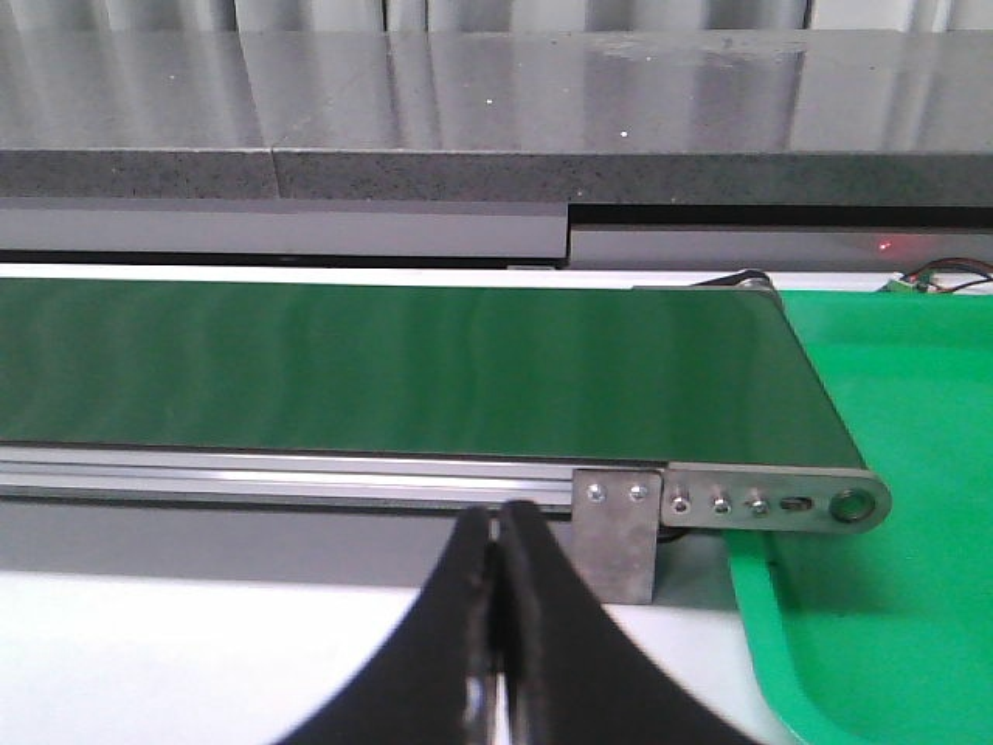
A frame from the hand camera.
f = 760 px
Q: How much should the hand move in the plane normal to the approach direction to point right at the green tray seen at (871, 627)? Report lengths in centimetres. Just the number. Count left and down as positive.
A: -14.4, 13.2
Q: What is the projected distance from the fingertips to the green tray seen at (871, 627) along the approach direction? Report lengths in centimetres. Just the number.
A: 14.0
